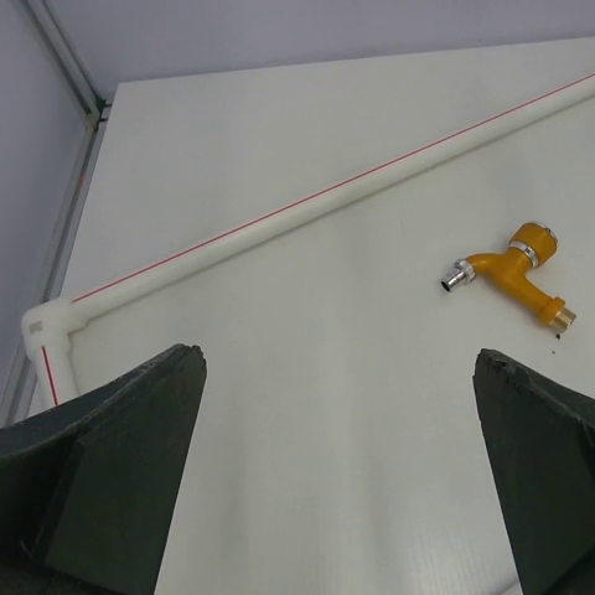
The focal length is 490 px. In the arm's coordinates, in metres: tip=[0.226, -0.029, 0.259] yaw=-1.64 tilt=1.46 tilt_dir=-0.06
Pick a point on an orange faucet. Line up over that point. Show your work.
Orange faucet: at (515, 265)
Where the gripper would land: (361, 509)
Gap right in the picture ~ 0.141 m
Gap up in the picture ~ 0.195 m
Picture right, in the arm's axes = (cos(yaw), sin(yaw)) = (cos(-1.64), sin(-1.64)) = (-0.069, -0.998)
Picture up, in the arm's axes = (-sin(yaw), cos(yaw)) = (0.998, -0.069)
Move = gap right * picture right + gap up * picture up = 0.141 * (-0.069, -0.998) + 0.195 * (0.998, -0.069) = (0.185, -0.154) m
New position = tip + move = (0.226, -0.029) + (0.185, -0.154) = (0.411, -0.183) m
Distance to move = sqrt(0.185**2 + (-0.154)**2) = 0.241 m
Lined up already (within 0.02 m)? 0.241 >= 0.02, so no
